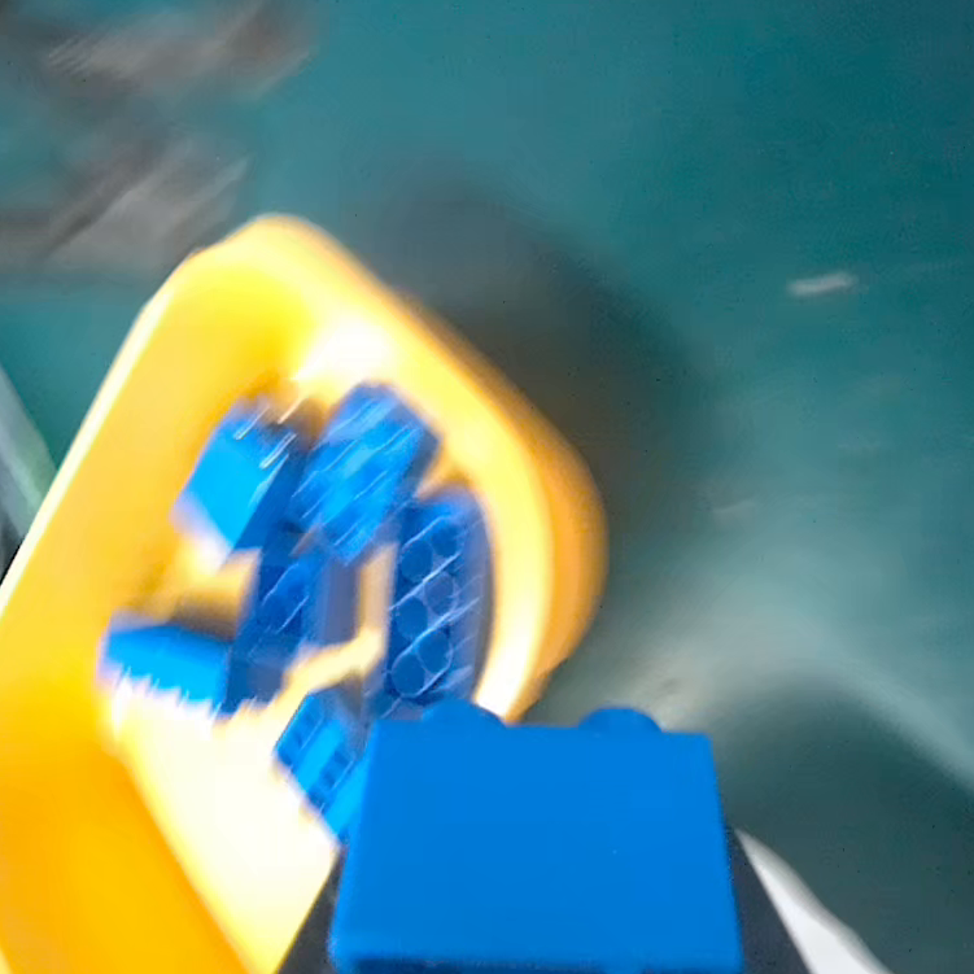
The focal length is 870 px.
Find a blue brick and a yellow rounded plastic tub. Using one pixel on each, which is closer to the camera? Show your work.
Blue brick: at (536, 917), depth ≈ 7.0 cm
Yellow rounded plastic tub: at (130, 842), depth ≈ 32.9 cm
Depths: 7.0 < 32.9
Closer: blue brick
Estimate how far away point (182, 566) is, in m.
0.340
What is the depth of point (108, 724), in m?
0.350
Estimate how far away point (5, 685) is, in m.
0.318
